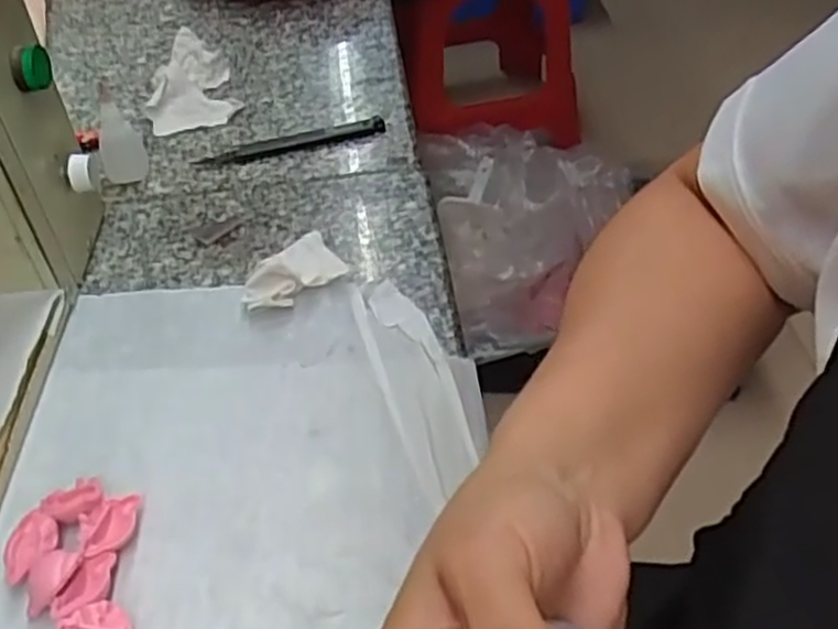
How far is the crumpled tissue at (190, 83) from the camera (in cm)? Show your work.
Edge pixels: (184, 26), (184, 131)
True span ≈ 9.5 cm
Span in pixels = 131 - 26 = 105 px
Focal length ≈ 830 px
Distance = focal length × true span / span in pixels = 830 × 9.5 / 105 = 75.1 cm
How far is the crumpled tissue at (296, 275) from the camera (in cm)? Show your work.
Edge pixels: (246, 309), (337, 255)
True span ≈ 6.8 cm
Span in pixels = √((337 - 246)² + (309 - 255)²) = 106 px
Distance = focal length × true span / span in pixels = 830 × 6.8 / 106 = 53.2 cm
